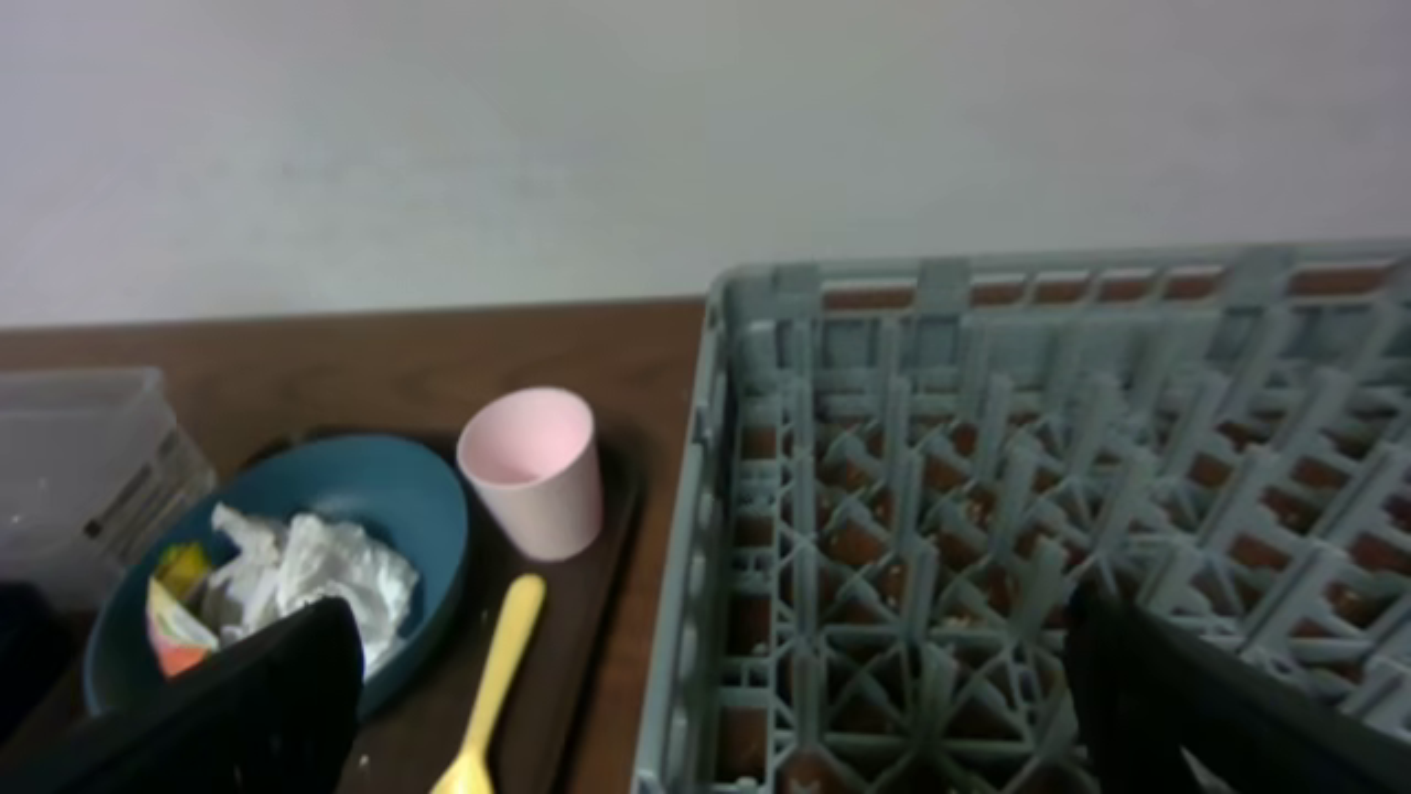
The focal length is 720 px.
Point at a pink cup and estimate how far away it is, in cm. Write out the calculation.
Position in the image: (525, 453)
Endpoints: (520, 392), (537, 558)
Span in pixels = √((537 − 520)² + (558 − 392)²) = 167 px
Actual span ≈ 10.0 cm
Distance from the camera = focal length × actual span ÷ span in pixels = 720 × 10.0 ÷ 167 = 43.1 cm
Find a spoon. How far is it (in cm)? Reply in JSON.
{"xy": [512, 627], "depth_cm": 39.7}
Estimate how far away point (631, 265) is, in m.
0.62
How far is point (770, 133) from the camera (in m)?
0.53
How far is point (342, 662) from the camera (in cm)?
9.2
